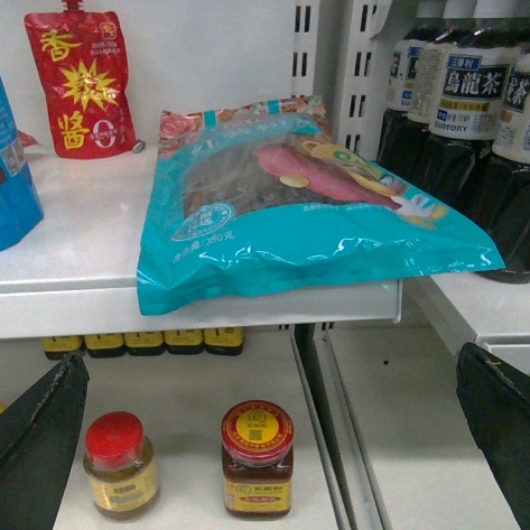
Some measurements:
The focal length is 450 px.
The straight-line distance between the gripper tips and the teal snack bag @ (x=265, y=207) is 18.9cm.
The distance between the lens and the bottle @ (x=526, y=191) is 34.1cm.
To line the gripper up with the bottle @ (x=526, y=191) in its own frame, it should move 22.0cm to the right and 5.1cm down.
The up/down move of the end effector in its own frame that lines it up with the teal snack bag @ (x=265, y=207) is 3.8cm down.
